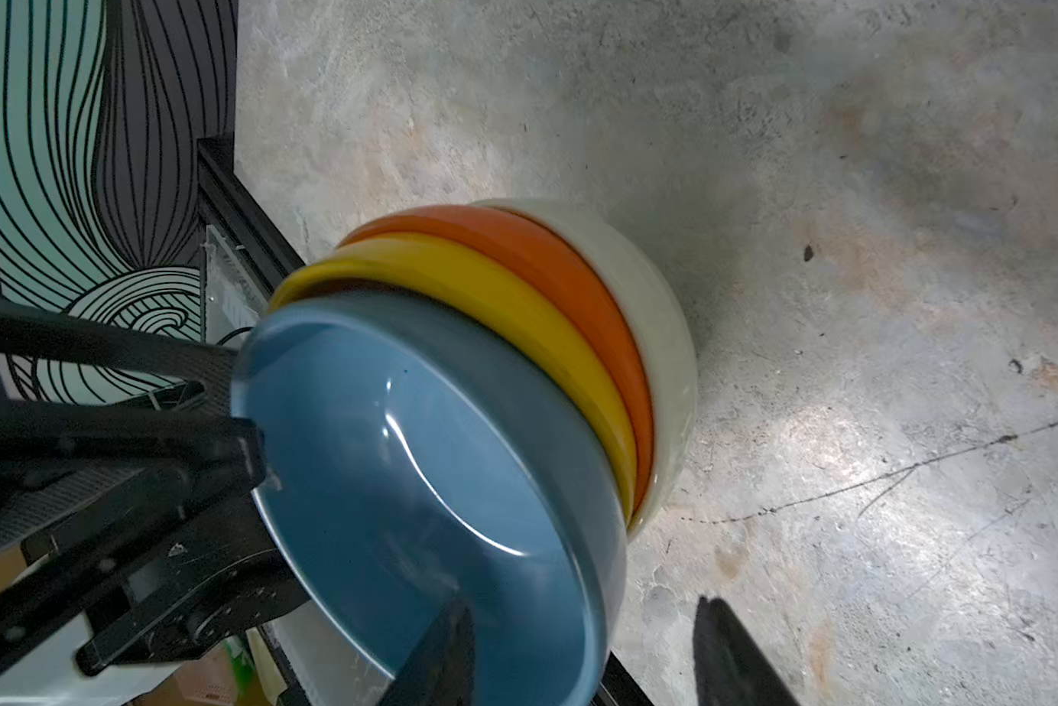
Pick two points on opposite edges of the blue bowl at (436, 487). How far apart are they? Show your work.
Physical size ≈ 10.2 cm
Edges: (277, 310), (599, 680)
Size in pixels = √((599 - 277)² + (680 - 310)²) = 490 px
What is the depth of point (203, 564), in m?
0.226
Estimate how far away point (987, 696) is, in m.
0.158
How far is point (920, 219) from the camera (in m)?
0.141
